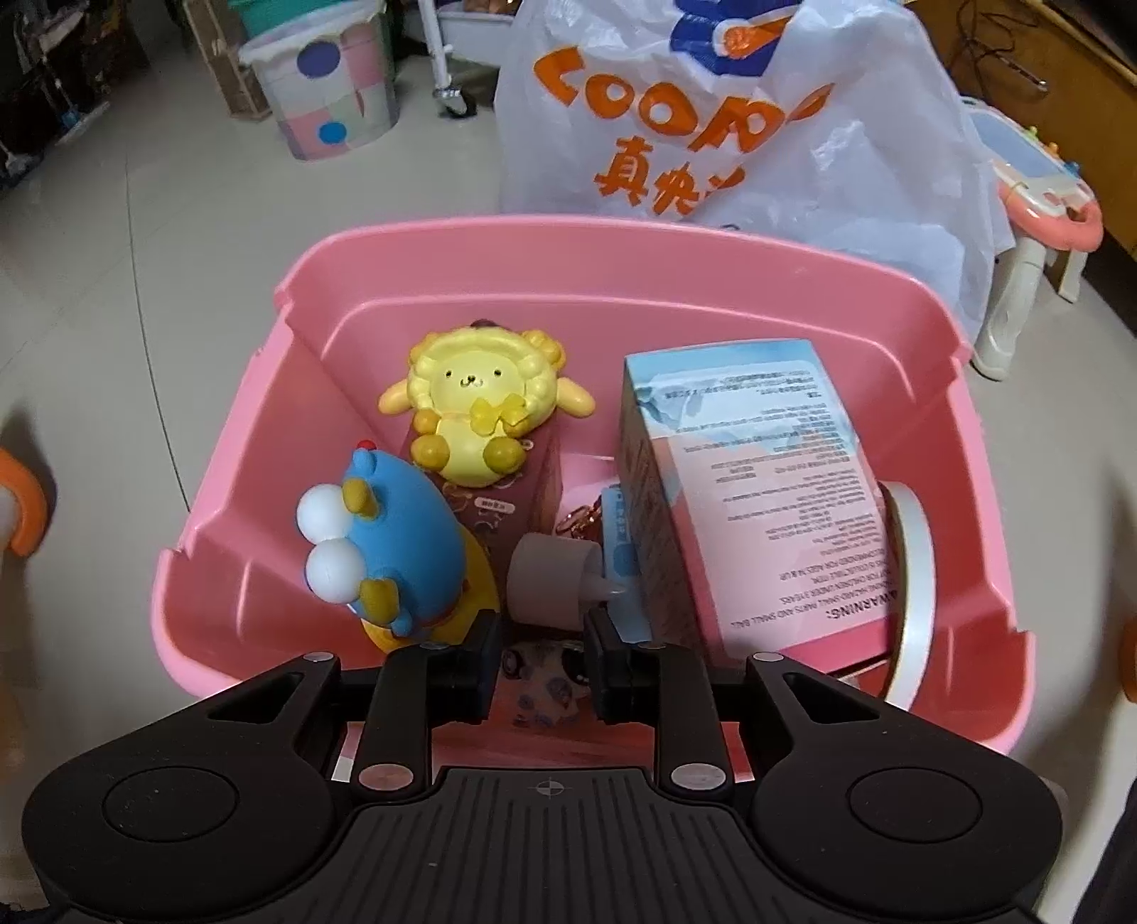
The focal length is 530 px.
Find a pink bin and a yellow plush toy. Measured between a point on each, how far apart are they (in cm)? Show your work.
Pink bin: at (613, 290), depth ≈ 20.5 cm
Yellow plush toy: at (480, 386), depth ≈ 19.1 cm
Offset in the image plane ≈ 6.8 cm
Depth offset = 20.5 - 19.1 = 1.4 cm
Distance = √(offset in the image plane² + depth offset²) = √(6.8² + 1.4²) = 6.9 cm
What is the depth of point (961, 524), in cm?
14.2
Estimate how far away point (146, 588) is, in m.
0.299
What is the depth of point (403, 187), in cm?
47.1
